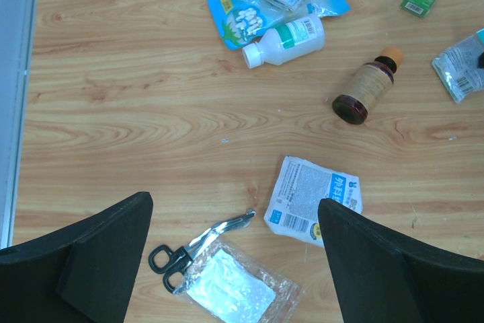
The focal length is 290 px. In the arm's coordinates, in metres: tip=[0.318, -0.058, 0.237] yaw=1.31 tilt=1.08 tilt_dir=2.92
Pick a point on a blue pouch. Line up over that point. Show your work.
Blue pouch: at (245, 18)
Spot straight below the gripper: (247, 214)
Gap right in the picture ~ -0.005 m
Gap up in the picture ~ 0.259 m
Picture right, in the arm's axes = (cos(yaw), sin(yaw)) = (cos(1.31), sin(1.31)) = (0.258, 0.966)
Picture up, in the arm's axes = (-sin(yaw), cos(yaw)) = (-0.966, 0.258)
Move = gap right * picture right + gap up * picture up = -0.005 * (0.258, 0.966) + 0.259 * (-0.966, 0.258) = (-0.251, 0.062) m
Target = tip + move = (0.318, -0.058) + (-0.251, 0.062) = (0.067, 0.004) m
Distance to move = sqrt((-0.251)**2 + 0.062**2) = 0.259 m
Already lined up (within 0.02 m)? 0.259 >= 0.02, so no
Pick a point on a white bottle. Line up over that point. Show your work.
White bottle: at (294, 40)
Spot straight below the gripper: (247, 214)
Gap right in the picture ~ 0.057 m
Gap up in the picture ~ 0.211 m
Picture right, in the arm's axes = (cos(yaw), sin(yaw)) = (cos(1.31), sin(1.31)) = (0.258, 0.966)
Picture up, in the arm's axes = (-sin(yaw), cos(yaw)) = (-0.966, 0.258)
Move = gap right * picture right + gap up * picture up = 0.057 * (0.258, 0.966) + 0.211 * (-0.966, 0.258) = (-0.189, 0.110) m
Target = tip + move = (0.318, -0.058) + (-0.189, 0.110) = (0.129, 0.052) m
Distance to move = sqrt((-0.189)**2 + 0.110**2) = 0.219 m
Already lined up (within 0.02 m)? 0.219 >= 0.02, so no
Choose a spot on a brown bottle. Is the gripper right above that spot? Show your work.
Brown bottle: at (371, 83)
Spot straight below the gripper: (247, 214)
Gap right in the picture ~ 0.145 m
Gap up in the picture ~ 0.151 m
Picture right, in the arm's axes = (cos(yaw), sin(yaw)) = (cos(1.31), sin(1.31)) = (0.258, 0.966)
Picture up, in the arm's axes = (-sin(yaw), cos(yaw)) = (-0.966, 0.258)
Move = gap right * picture right + gap up * picture up = 0.145 * (0.258, 0.966) + 0.151 * (-0.966, 0.258) = (-0.108, 0.179) m
Target = tip + move = (0.318, -0.058) + (-0.108, 0.179) = (0.210, 0.121) m
Distance to move = sqrt((-0.108)**2 + 0.179**2) = 0.209 m
Lined up (within 0.02 m)? 0.209 >= 0.02, so no
